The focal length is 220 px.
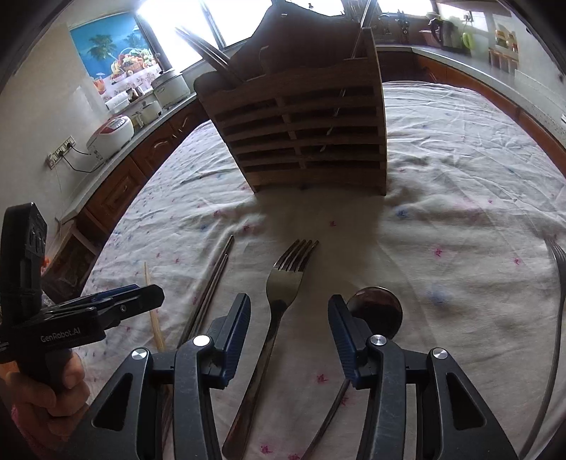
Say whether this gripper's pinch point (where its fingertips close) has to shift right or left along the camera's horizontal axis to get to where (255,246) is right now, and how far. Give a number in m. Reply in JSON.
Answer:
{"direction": "left", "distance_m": 0.028}

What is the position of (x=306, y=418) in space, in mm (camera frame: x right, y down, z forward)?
(11, 99, 93)

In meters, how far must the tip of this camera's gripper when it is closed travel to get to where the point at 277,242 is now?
0.061

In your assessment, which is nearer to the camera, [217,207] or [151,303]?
[151,303]

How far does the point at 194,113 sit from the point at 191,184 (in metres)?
1.309

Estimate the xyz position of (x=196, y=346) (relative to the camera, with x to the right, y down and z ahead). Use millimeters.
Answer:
(-34, 39, 70)

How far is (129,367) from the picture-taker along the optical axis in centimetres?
5.3

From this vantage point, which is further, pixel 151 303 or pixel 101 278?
pixel 101 278

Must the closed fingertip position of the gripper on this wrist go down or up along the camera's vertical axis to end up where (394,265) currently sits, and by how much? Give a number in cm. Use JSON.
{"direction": "up", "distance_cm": 2.2}

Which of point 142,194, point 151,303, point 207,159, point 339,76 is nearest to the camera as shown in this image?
point 339,76

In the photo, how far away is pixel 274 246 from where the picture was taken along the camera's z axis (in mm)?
176

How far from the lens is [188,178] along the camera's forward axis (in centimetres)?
31.7

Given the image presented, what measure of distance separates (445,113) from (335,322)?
0.364 m

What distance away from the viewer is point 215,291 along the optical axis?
6.55 inches

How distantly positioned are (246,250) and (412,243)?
0.133 metres

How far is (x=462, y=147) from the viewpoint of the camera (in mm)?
179

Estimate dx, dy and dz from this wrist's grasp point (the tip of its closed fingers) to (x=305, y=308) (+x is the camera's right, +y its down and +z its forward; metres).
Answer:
(0.010, 0.006, 0.008)

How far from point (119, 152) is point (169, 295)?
120.9 centimetres

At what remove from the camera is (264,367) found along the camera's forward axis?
4.70 inches

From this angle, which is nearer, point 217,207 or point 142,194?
point 217,207

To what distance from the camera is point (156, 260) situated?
0.712ft

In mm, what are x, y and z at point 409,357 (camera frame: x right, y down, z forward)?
(47, 44, 66)

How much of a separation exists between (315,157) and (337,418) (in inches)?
7.37

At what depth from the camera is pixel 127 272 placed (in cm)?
22.5

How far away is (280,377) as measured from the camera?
114mm

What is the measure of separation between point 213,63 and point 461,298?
0.278 meters

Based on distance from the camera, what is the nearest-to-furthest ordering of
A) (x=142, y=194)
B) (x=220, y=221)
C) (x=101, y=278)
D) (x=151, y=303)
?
1. (x=151, y=303)
2. (x=220, y=221)
3. (x=101, y=278)
4. (x=142, y=194)
